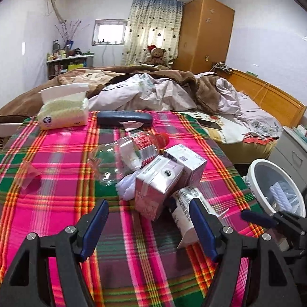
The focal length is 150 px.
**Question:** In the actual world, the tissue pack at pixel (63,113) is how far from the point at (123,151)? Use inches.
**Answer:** 8.8 in.

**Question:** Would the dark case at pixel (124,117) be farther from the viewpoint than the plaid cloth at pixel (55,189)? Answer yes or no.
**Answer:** Yes.

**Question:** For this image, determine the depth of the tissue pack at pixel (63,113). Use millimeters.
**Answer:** 298 mm.

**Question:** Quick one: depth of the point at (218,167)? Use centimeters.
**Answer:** 29.7 cm.

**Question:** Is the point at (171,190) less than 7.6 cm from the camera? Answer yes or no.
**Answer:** No.

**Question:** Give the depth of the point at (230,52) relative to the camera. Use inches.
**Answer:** 60.2 in.

